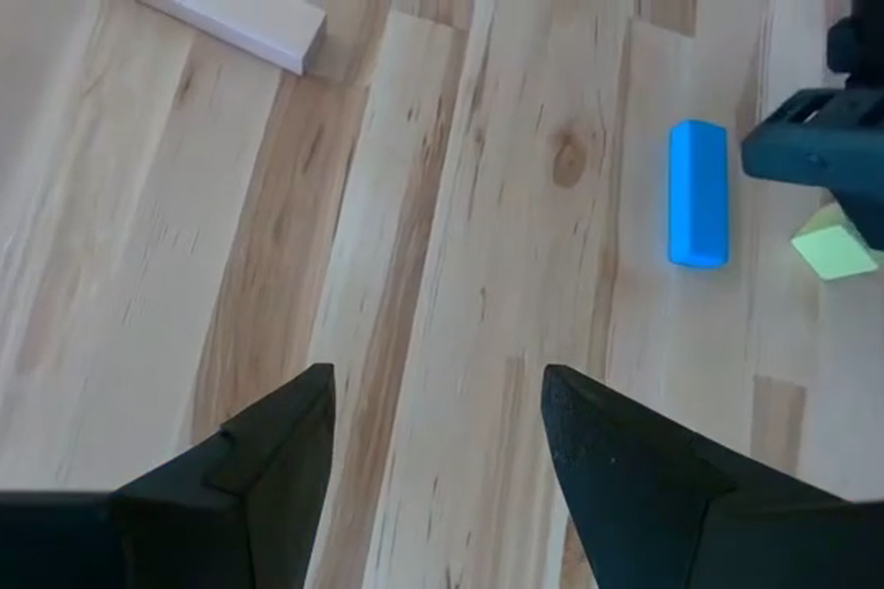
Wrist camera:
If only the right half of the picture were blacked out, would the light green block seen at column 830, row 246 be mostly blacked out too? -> yes
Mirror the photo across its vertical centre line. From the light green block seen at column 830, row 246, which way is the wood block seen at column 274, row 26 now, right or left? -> right
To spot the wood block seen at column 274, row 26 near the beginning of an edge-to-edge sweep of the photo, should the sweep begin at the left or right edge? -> left
